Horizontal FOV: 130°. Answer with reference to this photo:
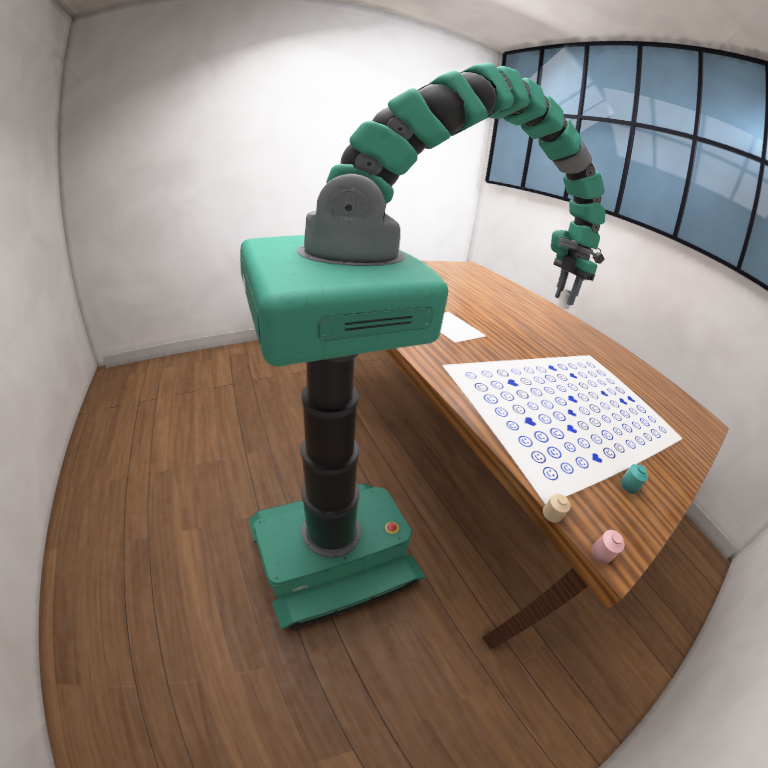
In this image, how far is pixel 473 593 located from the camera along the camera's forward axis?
109.9cm

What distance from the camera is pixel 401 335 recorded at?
0.462 metres

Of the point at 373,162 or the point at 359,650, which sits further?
the point at 359,650

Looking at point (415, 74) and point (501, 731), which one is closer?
point (501, 731)

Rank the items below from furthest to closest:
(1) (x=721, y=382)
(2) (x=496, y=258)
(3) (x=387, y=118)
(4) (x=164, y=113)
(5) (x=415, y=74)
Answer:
(2) (x=496, y=258)
(5) (x=415, y=74)
(4) (x=164, y=113)
(1) (x=721, y=382)
(3) (x=387, y=118)

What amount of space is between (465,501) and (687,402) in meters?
1.105

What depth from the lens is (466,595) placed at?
42.99 inches

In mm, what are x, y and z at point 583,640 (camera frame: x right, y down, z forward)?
(782, 1005, 893)

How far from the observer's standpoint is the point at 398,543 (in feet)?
3.378

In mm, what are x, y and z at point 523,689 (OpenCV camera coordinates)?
(484, 1060, 762)

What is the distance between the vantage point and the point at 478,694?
0.762m

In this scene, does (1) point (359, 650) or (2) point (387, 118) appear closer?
(2) point (387, 118)

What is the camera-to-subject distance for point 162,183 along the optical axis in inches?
61.97

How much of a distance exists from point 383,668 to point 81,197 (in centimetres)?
293.2

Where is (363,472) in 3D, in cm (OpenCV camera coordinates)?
(-9.7, 42.0, 156.9)

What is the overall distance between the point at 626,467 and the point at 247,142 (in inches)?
99.59

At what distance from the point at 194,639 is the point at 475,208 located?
3454 millimetres

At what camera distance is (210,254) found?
2.011m

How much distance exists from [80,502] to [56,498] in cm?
18.4

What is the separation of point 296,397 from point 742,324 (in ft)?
8.507

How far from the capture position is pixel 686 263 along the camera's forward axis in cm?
126.0

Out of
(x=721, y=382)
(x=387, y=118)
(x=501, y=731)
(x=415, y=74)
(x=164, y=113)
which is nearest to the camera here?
(x=387, y=118)

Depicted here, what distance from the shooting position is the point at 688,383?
1.390 meters
